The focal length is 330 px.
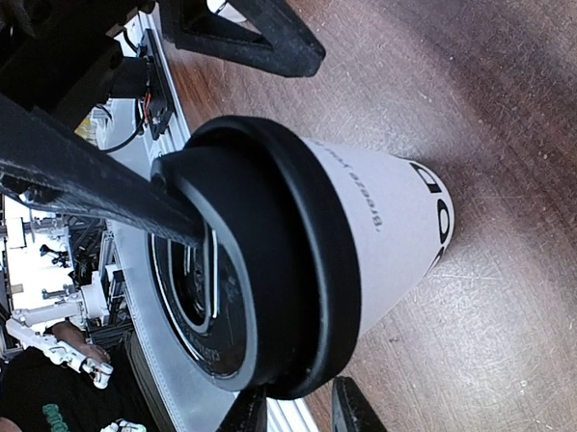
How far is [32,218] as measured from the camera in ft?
8.86

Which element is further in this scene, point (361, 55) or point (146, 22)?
point (146, 22)

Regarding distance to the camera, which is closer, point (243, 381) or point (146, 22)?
point (243, 381)

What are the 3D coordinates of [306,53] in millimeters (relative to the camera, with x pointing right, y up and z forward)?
(6, 53, 99)

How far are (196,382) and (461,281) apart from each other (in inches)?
16.99

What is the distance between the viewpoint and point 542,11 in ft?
0.31

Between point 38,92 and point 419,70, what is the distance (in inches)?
6.78

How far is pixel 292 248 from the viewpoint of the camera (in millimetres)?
69

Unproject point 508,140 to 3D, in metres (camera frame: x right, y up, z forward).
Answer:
(0.099, 0.035, 0.123)

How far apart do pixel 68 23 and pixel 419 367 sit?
0.23 meters

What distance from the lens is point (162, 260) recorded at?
0.10 meters

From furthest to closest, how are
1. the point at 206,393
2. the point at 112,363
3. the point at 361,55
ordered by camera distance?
the point at 112,363 → the point at 206,393 → the point at 361,55

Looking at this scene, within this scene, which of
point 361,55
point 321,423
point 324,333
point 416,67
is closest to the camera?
point 324,333

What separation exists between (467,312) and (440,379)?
0.153 feet

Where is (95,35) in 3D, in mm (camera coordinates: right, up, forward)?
(-73, 68, 95)

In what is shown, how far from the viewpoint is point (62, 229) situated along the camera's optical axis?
287.8 cm

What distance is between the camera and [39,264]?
9.267 feet

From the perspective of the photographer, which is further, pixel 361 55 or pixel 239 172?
pixel 361 55

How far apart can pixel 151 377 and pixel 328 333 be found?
0.83 m

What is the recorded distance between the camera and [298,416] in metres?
0.26

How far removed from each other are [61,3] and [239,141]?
71 mm

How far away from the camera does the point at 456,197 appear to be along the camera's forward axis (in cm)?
14.6

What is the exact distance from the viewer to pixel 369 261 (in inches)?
3.13
